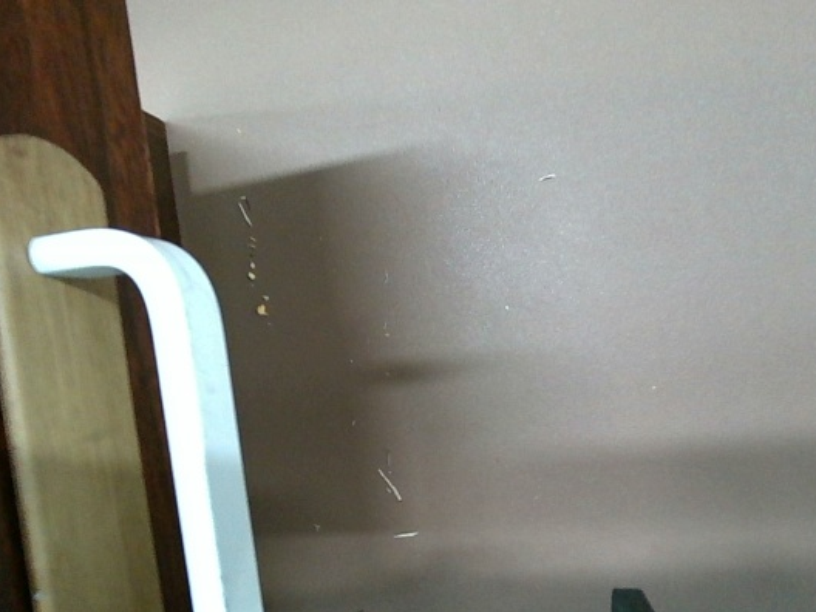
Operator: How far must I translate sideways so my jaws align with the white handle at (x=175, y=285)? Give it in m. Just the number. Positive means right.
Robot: -0.05
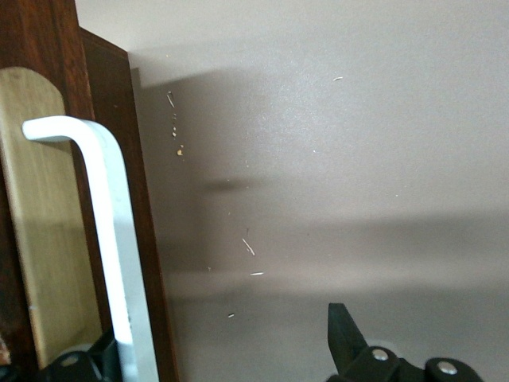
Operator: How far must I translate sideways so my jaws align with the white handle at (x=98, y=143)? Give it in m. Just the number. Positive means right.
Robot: -0.05
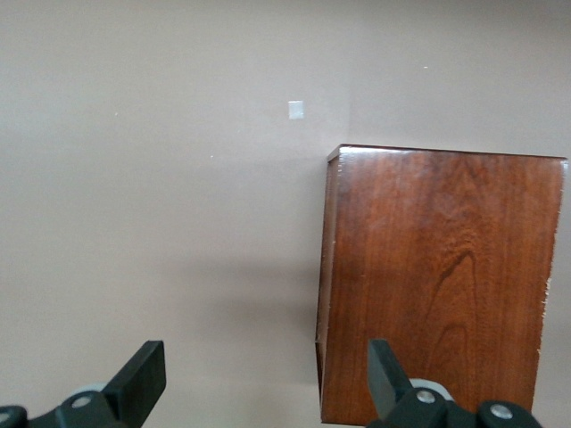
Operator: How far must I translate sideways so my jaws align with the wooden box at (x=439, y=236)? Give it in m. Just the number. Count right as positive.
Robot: 0.18
